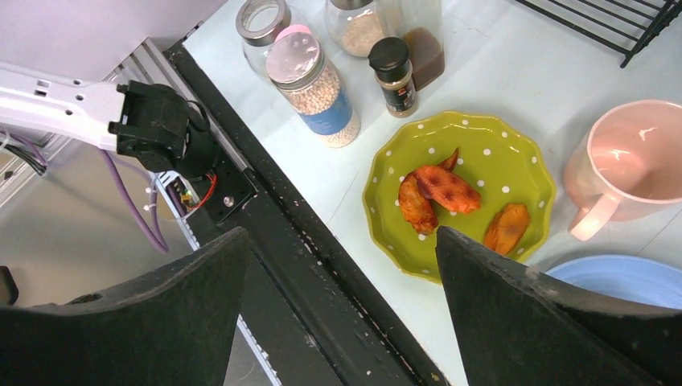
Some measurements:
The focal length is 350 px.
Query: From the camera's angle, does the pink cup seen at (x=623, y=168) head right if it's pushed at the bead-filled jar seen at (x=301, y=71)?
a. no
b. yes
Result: a. no
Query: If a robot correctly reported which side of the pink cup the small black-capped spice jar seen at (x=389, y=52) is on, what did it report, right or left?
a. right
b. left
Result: b. left
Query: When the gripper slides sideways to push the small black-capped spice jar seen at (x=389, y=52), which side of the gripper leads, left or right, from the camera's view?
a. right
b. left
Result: a. right
